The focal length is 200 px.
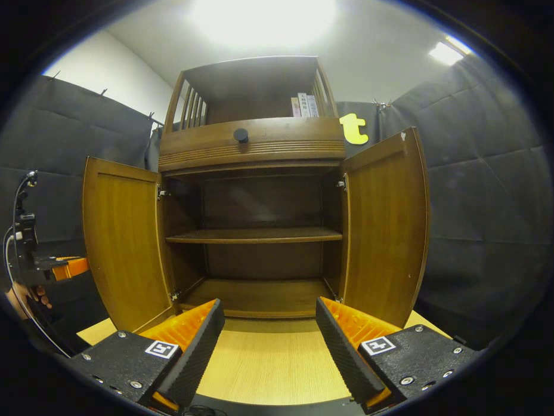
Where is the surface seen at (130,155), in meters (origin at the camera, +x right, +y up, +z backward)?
(-1.046, 0.445, -1.030)

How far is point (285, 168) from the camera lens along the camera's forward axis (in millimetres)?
529

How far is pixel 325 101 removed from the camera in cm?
59.4

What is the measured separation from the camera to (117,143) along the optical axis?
2.916ft

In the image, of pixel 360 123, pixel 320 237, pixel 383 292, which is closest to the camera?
pixel 383 292

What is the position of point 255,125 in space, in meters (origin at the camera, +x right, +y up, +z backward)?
(-0.059, 0.270, -0.504)

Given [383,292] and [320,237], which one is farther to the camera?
[320,237]

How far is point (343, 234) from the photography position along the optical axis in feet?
1.645

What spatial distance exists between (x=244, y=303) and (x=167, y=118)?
30.78 inches

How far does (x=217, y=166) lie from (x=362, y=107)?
1320mm

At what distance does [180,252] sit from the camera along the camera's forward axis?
60.2 cm

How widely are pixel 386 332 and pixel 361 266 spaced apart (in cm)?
35.7

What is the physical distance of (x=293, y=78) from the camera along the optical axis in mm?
668

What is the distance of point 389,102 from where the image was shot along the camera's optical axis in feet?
3.337

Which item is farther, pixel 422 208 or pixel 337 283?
pixel 337 283

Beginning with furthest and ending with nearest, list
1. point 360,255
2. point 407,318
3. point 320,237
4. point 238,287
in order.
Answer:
point 238,287 → point 320,237 → point 360,255 → point 407,318

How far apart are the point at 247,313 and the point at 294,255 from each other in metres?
0.398

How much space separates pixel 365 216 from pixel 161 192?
0.548 meters

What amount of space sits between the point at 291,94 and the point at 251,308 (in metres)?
1.057

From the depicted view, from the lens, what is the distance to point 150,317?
0.362 meters

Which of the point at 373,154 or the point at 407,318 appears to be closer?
the point at 407,318

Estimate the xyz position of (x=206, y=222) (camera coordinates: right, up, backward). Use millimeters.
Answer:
(-333, -78, -853)

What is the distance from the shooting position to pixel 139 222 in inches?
15.80
